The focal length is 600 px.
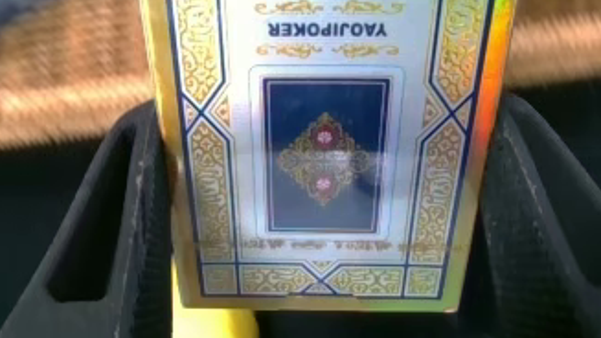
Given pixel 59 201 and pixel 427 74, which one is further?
pixel 59 201

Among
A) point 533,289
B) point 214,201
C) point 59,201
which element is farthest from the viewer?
point 59,201

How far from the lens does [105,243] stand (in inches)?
3.40

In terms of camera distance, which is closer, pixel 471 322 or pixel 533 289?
pixel 533 289

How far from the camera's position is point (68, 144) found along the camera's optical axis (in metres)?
0.25

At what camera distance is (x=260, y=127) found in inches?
3.94

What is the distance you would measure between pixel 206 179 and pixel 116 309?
1.42 inches

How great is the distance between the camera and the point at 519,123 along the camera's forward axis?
10.2 cm

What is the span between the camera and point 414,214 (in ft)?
0.36

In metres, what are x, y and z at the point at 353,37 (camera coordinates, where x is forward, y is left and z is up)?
(0.091, -0.008, 0.020)

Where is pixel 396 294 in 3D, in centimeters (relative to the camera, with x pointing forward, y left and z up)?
(12.3, -1.9, -2.5)

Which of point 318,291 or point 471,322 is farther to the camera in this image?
point 471,322

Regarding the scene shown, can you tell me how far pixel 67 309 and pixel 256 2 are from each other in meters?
0.05

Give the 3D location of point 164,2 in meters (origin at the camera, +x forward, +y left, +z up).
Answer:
(0.088, 0.021, 0.025)

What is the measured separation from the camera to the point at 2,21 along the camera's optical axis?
235 millimetres

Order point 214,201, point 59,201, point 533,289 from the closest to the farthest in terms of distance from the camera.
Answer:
1. point 533,289
2. point 214,201
3. point 59,201

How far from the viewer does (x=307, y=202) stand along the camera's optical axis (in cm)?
10.9

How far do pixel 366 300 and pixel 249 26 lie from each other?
0.06m

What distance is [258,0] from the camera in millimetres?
88

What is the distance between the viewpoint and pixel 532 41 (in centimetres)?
19.3

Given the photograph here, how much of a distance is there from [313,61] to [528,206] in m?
0.04

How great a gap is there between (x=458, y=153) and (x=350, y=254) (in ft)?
0.09

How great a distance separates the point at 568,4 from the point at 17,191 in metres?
0.25
